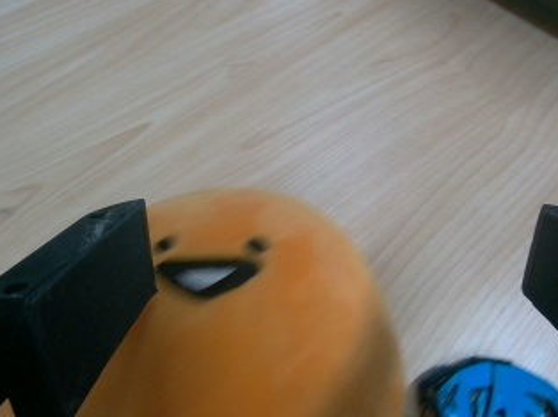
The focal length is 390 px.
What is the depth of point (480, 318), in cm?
19.5
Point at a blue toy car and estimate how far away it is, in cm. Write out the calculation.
Location: (494, 394)
Edges: (416, 386), (553, 386)
Apparent size = 553 - 416 = 137 px
True size ≈ 5.8 cm
Depth = focal length × true size / apparent size = 390 × 5.8 / 137 = 16.5 cm
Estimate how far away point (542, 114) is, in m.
0.264
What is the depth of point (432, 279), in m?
0.204
